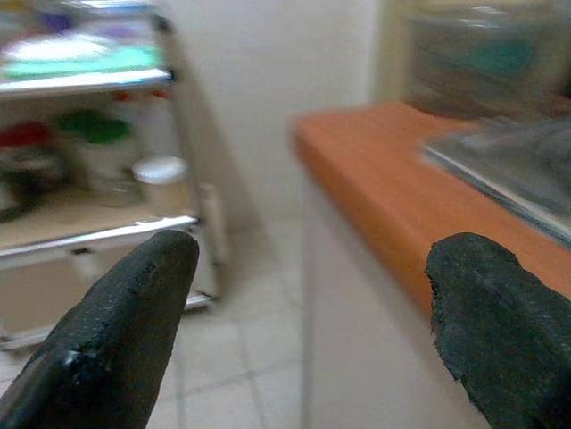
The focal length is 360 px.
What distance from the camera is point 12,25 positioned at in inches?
32.21

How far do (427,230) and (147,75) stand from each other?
0.69 meters

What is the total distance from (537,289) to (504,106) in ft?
1.12

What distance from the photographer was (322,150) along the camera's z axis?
316 mm

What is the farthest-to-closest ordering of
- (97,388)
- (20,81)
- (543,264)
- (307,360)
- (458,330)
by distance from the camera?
(20,81)
(307,360)
(543,264)
(458,330)
(97,388)

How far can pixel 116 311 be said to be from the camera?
63 mm

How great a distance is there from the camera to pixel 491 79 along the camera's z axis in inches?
13.20

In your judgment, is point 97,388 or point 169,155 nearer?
point 97,388

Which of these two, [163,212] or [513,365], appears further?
[163,212]

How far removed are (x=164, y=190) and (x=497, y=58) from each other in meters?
0.75

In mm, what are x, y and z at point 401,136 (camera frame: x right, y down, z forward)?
(108, -70, 331)

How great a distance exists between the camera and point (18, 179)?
3.072 feet

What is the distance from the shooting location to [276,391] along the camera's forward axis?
0.93 meters

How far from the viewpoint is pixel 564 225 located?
0.673 feet

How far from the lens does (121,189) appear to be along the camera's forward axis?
944mm

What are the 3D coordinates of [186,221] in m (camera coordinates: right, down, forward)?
(-0.257, 0.026, 0.923)

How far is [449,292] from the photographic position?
0.288 ft

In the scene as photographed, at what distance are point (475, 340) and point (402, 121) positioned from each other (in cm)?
31.7

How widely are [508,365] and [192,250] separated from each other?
0.251 feet

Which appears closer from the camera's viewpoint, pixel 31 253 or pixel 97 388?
pixel 97 388

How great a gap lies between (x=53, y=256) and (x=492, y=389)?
1.00m

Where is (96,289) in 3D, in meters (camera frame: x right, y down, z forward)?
(-0.037, 0.015, 0.069)

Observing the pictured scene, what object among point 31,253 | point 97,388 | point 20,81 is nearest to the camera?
point 97,388
